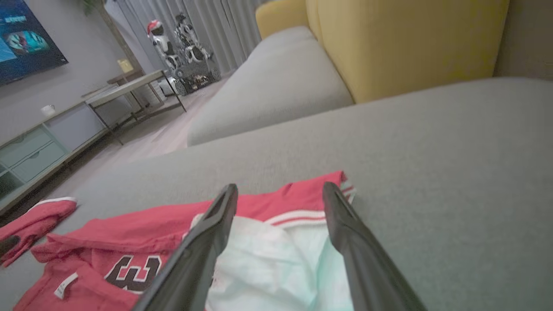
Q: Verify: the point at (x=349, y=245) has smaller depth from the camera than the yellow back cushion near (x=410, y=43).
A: Yes
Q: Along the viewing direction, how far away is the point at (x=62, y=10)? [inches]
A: 92.6in, roughly.
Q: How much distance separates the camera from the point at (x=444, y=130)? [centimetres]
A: Around 27.3cm.
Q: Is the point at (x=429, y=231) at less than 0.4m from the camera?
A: Yes
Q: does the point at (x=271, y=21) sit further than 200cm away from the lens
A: Yes
